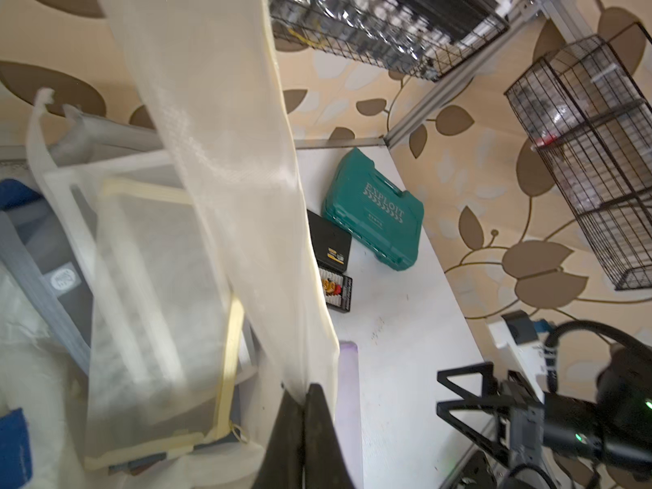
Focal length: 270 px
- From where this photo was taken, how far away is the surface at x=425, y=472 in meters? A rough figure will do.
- 0.52 m
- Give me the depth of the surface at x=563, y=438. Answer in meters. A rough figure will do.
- 0.32 m
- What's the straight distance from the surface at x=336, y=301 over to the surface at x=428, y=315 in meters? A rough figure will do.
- 0.27 m
